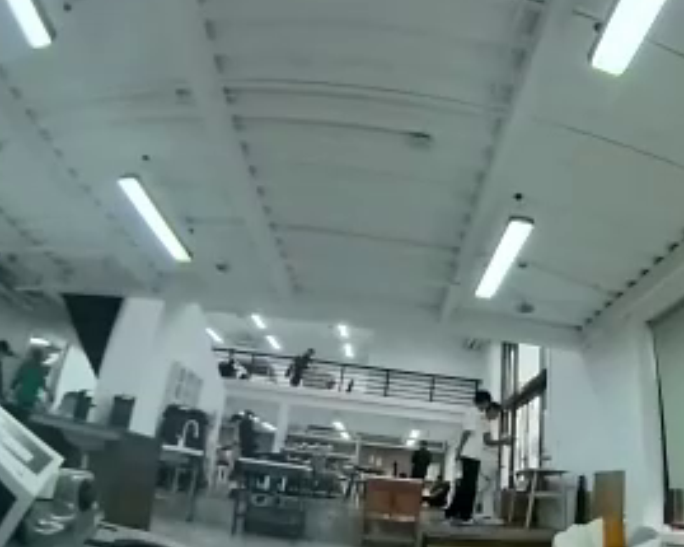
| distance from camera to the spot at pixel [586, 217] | 2.79 metres |
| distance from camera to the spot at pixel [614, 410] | 3.19 metres |
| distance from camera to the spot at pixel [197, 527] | 3.38 metres |
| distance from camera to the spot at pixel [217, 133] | 2.83 metres |
